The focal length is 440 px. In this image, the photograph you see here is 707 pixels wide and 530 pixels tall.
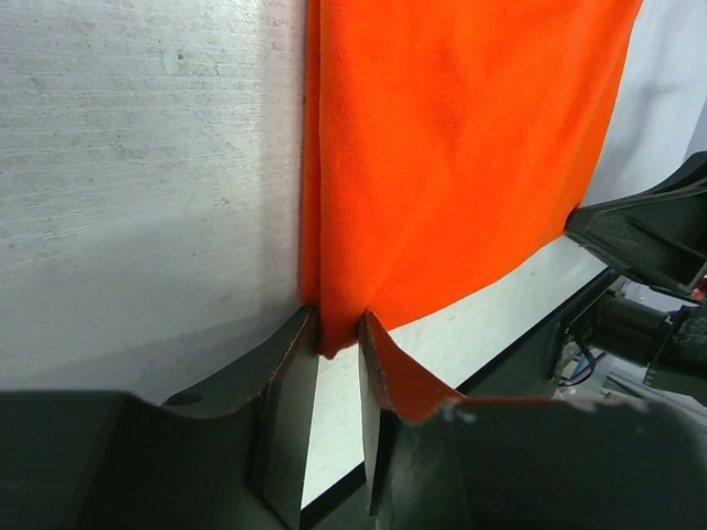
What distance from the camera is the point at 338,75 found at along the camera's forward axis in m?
0.117

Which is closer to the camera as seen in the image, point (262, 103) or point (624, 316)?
point (262, 103)

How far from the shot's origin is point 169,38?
89 millimetres

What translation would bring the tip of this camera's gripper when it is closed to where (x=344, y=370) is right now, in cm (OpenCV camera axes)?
(0.2, 2.4, 2.9)

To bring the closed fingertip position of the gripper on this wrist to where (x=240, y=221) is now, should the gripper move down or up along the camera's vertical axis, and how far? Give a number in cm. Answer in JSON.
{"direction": "up", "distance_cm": 3.0}

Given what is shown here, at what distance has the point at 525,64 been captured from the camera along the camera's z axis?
0.596 ft

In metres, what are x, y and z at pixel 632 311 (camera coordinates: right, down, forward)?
(0.280, 0.042, 0.429)

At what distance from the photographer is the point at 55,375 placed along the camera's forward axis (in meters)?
0.097

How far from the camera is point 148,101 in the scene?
9.1cm

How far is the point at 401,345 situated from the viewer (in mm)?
207

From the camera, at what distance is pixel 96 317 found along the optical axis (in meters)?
0.099

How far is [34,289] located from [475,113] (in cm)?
15.3

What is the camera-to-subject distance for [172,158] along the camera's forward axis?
0.099 metres

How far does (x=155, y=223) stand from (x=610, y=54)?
249 mm

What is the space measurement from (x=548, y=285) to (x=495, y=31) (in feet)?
0.740

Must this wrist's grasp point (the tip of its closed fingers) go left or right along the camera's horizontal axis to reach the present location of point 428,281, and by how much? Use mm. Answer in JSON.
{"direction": "right", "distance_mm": 38}

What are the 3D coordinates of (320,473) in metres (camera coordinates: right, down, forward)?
(-0.014, 0.091, 0.194)

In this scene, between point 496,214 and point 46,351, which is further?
point 496,214

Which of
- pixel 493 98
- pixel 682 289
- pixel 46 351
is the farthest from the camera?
pixel 682 289

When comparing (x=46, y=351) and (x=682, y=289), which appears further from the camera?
(x=682, y=289)

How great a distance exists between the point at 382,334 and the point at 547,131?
15.9 cm

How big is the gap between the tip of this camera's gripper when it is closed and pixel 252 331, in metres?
0.030

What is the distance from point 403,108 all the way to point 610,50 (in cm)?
16.5

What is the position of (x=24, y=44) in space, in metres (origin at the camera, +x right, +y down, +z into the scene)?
(-0.056, -0.039, 0.074)

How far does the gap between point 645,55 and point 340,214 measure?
0.307 m

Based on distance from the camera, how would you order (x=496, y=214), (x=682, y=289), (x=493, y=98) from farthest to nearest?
(x=682, y=289) > (x=496, y=214) > (x=493, y=98)

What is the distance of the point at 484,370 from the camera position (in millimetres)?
308
